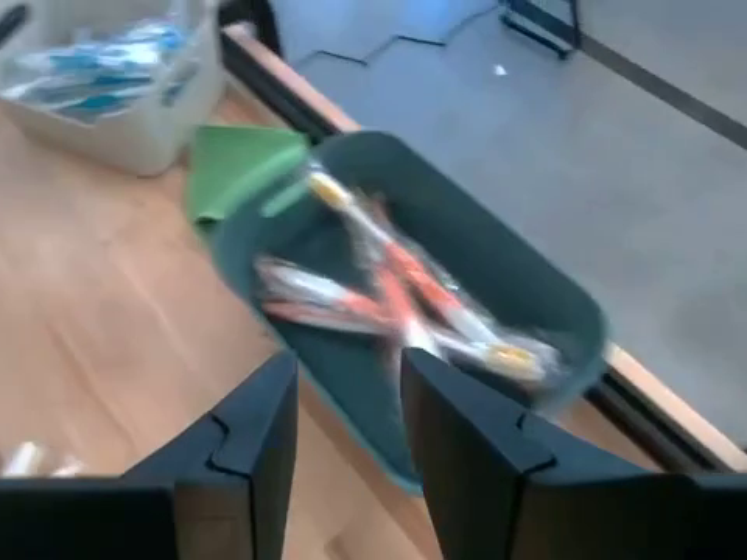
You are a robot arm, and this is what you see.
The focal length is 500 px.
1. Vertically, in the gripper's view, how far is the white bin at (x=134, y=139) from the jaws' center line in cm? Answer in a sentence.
Shift 2.2 centimeters up to line up.
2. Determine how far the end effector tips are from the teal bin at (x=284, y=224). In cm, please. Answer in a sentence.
The teal bin at (x=284, y=224) is 24.0 centimeters away.
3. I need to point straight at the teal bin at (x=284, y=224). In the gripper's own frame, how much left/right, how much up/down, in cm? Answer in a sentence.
The gripper should go 2.7 centimeters left and 2.9 centimeters down.
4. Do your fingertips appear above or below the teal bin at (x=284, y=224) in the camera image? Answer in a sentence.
In the camera image, the fingertips are below the teal bin at (x=284, y=224).
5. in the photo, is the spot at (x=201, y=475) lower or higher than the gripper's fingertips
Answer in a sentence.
The spot at (x=201, y=475) is lower in the photo.
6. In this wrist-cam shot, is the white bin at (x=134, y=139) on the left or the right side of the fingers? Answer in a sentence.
I'm going with left.
